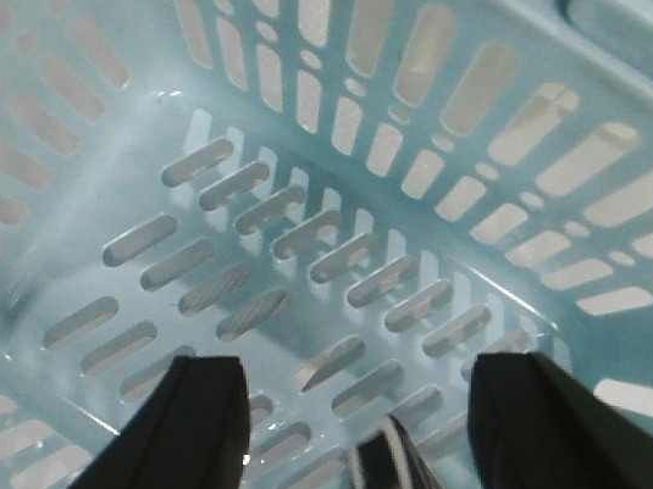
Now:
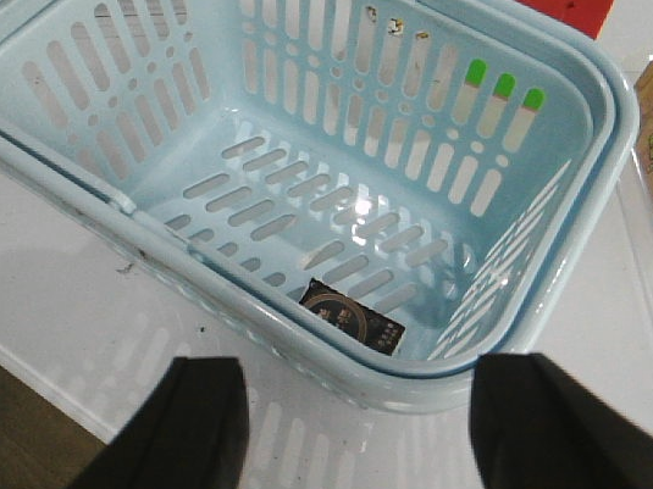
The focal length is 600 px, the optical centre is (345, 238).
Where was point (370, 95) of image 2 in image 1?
[421, 134]
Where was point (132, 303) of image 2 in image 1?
[34, 449]
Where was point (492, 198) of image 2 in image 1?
[627, 310]
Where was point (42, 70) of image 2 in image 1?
out of view
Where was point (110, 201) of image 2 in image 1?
out of view
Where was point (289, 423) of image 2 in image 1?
out of view
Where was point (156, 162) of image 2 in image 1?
[49, 207]
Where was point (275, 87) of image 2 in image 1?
[243, 70]
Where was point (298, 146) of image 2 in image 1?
[289, 158]
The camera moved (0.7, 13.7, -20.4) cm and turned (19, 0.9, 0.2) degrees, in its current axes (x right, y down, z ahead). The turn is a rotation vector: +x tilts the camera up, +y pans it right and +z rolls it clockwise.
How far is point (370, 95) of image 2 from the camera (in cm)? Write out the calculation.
Match in image 1: (421, 134)
Lens distortion: small
Without the rotation = (421, 134) rotated by (-19, -0.9, -0.2) degrees = (411, 335)
Shift in y = 335 - 95 = 240 px
Pixels from centre = 335 - 238 = 97 px
Depth = (focal length * move down - pixels from centre * move ahead) / shift = (600 * 13.7 - 97 * (-20.4)) / 240 = (8220 - (-1978.8)) / 240 = 10198.8 / 240 = 42.5 cm
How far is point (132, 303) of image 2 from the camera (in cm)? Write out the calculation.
Match in image 1: (34, 449)
Lens distortion: small
Without the rotation = (34, 449) rotated by (-19, -0.9, -0.2) degrees = (-42, 718)
Shift in y = 718 - 303 = 415 px
Pixels from centre = 718 - 238 = 480 px
Depth = (focal length * move down - pixels from centre * move ahead) / shift = (600 * 13.7 - 480 * (-20.4)) / 415 = (8220 - (-9792)) / 415 = 18012 / 415 = 43.4 cm
